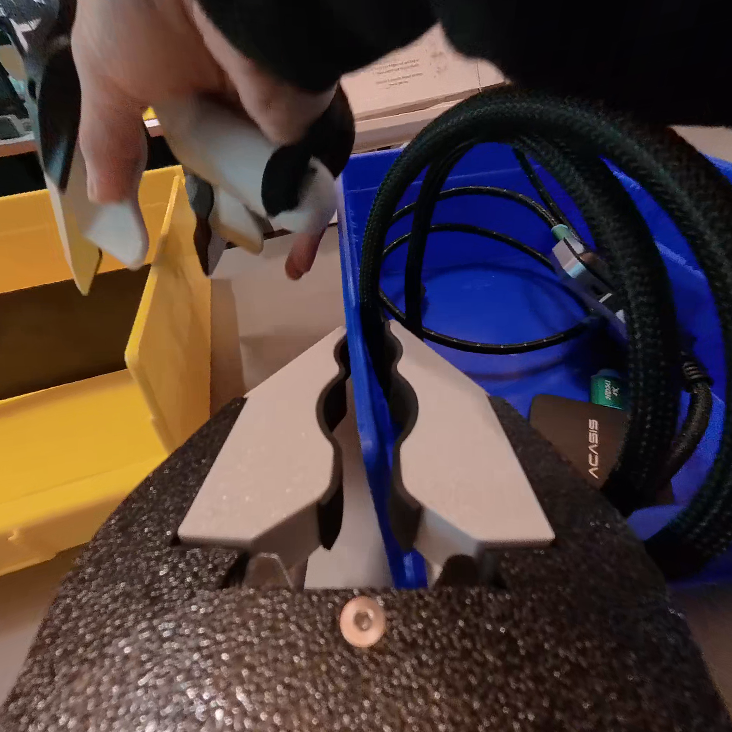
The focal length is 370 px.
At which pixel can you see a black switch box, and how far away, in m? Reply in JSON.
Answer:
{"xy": [580, 441], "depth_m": 0.176}

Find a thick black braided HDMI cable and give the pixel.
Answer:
(710, 229)

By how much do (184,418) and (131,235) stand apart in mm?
89

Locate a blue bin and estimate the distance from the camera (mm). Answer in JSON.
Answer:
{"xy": [499, 301], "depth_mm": 281}

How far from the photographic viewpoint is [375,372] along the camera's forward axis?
0.454ft

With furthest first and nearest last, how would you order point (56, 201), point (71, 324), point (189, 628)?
point (71, 324), point (56, 201), point (189, 628)

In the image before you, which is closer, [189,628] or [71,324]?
[189,628]

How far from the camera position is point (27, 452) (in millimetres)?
230

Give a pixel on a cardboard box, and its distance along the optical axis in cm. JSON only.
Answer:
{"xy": [417, 80], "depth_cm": 37.7}

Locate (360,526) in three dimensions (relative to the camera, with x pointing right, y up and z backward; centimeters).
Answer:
(-0.3, -7.7, -18.0)

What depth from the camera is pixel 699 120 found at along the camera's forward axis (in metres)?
0.065

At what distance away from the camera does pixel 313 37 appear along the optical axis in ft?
0.280

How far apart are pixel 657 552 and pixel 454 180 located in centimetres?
28.9

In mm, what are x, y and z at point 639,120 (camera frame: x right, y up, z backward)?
(45, 40, -61)

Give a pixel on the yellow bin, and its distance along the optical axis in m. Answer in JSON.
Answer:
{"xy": [42, 450], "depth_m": 0.230}

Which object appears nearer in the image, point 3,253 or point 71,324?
point 71,324

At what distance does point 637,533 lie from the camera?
103 millimetres

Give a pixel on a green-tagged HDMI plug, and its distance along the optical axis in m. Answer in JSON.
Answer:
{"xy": [607, 390], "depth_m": 0.197}

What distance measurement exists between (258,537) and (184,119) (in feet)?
0.486

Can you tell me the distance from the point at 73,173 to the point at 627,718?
23.9 centimetres

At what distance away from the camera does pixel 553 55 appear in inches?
2.50

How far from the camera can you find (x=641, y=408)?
0.230 ft

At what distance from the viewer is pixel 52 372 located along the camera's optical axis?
0.870 feet
